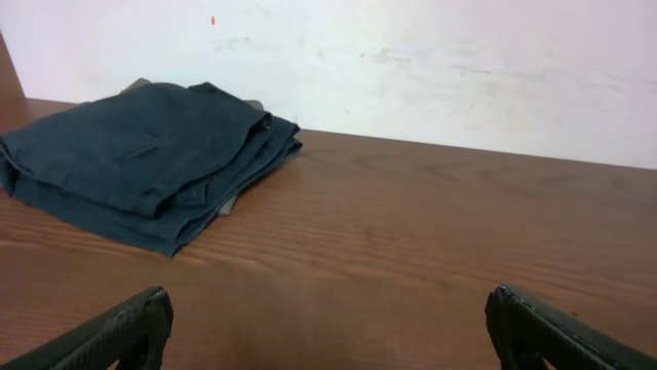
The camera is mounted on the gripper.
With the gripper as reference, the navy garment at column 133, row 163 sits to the left.
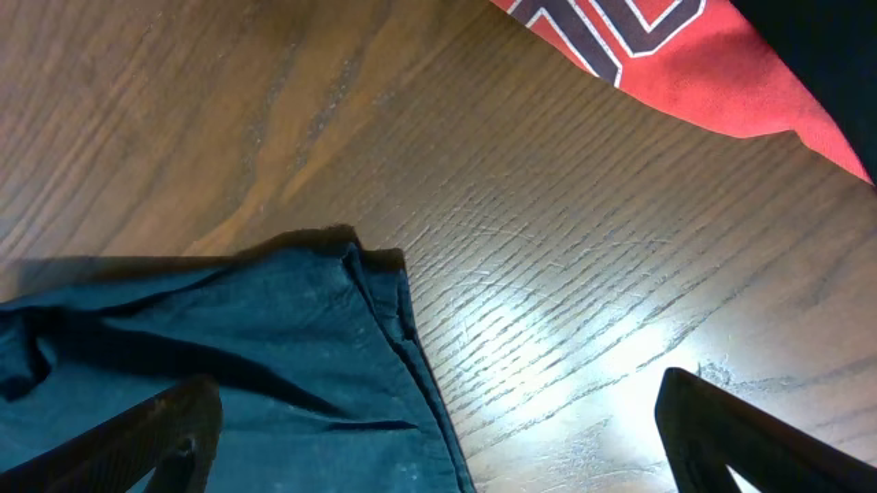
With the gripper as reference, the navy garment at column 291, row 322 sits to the left.
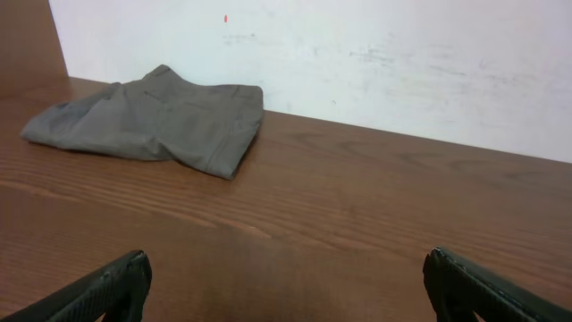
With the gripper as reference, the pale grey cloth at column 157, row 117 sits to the left.
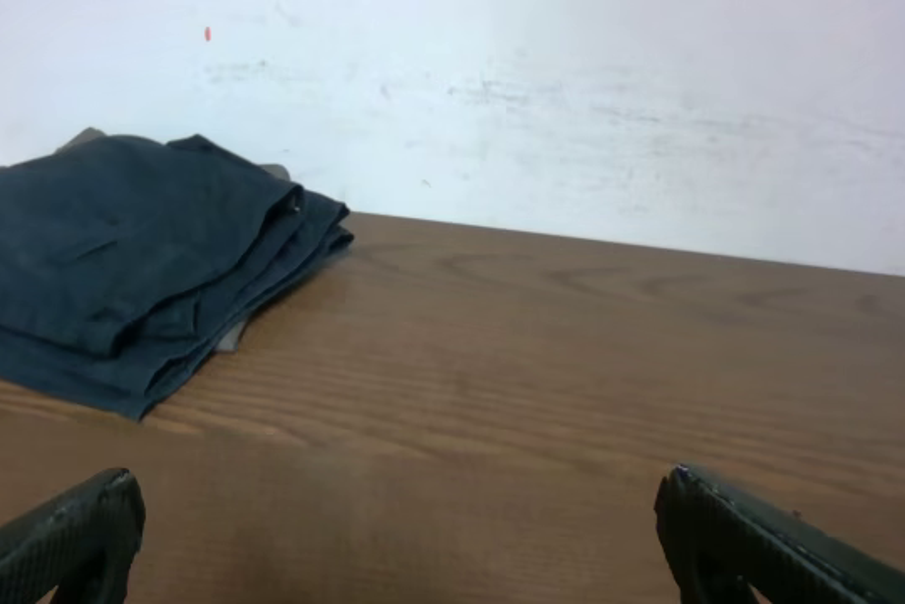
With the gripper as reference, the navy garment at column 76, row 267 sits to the left.
